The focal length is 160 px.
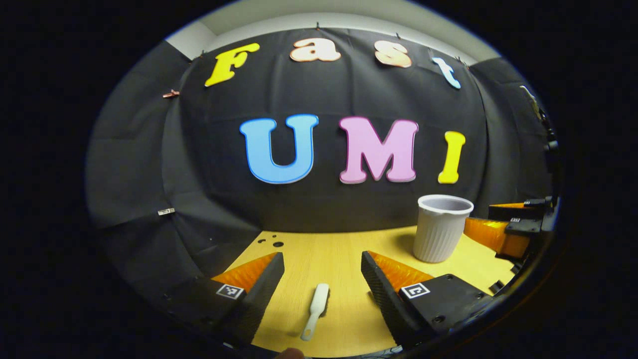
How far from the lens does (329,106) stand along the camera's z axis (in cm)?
55.0

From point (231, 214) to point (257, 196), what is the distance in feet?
0.72

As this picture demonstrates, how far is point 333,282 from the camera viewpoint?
1.389 ft

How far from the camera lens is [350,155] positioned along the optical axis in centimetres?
62.1

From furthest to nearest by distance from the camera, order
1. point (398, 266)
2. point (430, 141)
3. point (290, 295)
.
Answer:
point (430, 141) → point (290, 295) → point (398, 266)

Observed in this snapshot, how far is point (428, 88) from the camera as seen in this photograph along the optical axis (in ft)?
1.54

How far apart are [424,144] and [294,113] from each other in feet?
1.90

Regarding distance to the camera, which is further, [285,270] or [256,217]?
[256,217]

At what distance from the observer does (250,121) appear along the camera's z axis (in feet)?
1.85

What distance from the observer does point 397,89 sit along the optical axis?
0.50 metres

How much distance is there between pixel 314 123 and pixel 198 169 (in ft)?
2.02

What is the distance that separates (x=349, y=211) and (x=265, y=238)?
45.4 cm

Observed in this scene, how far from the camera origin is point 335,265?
0.52 meters

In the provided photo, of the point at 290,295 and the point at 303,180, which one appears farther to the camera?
the point at 303,180

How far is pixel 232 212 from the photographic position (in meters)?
0.73

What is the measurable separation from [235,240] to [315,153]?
0.66 m

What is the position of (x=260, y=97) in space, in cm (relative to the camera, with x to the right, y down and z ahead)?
(-23.3, -39.0, 53.0)

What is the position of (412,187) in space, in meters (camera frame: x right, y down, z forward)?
(0.446, 0.029, 0.659)

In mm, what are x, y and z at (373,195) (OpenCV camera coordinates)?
(250, 68, 689)

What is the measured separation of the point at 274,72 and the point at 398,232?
3.401ft

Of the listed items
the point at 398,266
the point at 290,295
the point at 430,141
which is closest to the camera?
the point at 398,266

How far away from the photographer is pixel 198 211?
1.995 ft
